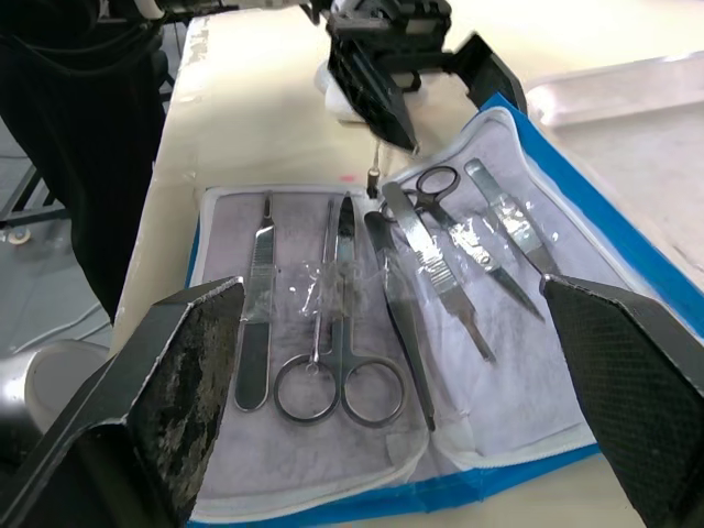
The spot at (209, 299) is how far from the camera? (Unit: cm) 8 cm
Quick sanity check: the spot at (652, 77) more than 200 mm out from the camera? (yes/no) yes
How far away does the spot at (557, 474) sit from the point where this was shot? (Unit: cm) 12 cm
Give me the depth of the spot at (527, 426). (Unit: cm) 13 cm
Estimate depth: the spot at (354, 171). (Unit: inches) 10 in
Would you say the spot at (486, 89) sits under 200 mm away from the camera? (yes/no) no
